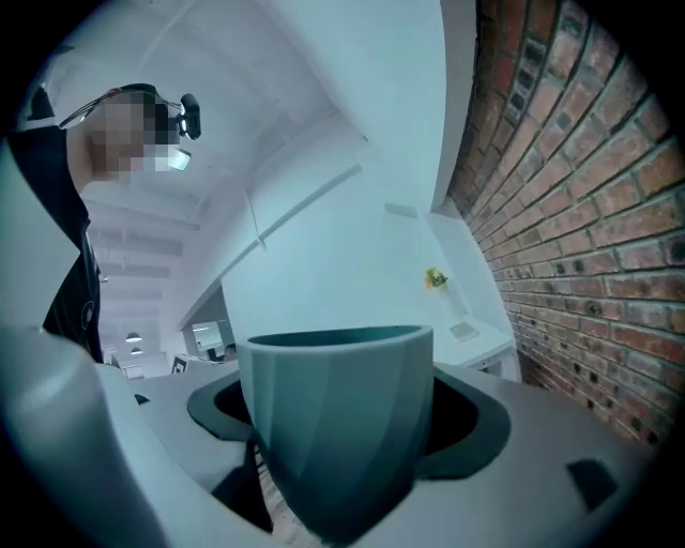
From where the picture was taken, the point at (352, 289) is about 1.20 m away.
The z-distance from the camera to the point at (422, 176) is 0.66 m.
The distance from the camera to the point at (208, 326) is 3.36 m.
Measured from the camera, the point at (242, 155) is 1.47 m away.
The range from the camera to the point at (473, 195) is 0.57 m.
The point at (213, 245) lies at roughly 1.97 m from the camera.
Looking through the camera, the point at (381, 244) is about 1.13 m away.
